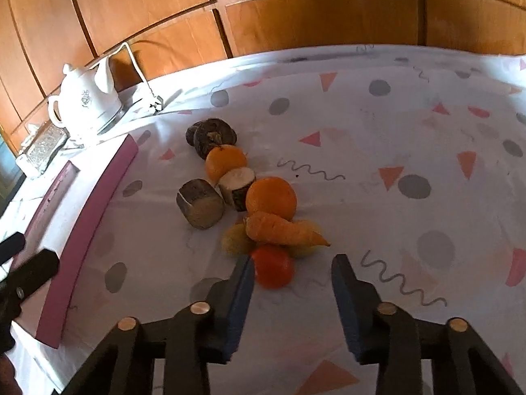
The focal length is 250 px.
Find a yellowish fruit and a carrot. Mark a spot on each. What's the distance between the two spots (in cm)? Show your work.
Yellowish fruit: at (235, 240), depth ≈ 17.0 cm
Carrot: at (284, 231), depth ≈ 15.4 cm
Difference in the image plane ≈ 3.6 cm
Depth difference = 17.0 − 15.4 = 1.6 cm
Straight-line distance = √(difference in the image plane² + depth difference²) = √(3.6² + 1.6²) = 3.9 cm
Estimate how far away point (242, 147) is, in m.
0.28
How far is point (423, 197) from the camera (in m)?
0.19
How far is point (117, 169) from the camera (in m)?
0.27
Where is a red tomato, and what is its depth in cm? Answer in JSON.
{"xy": [273, 265], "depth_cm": 15.2}
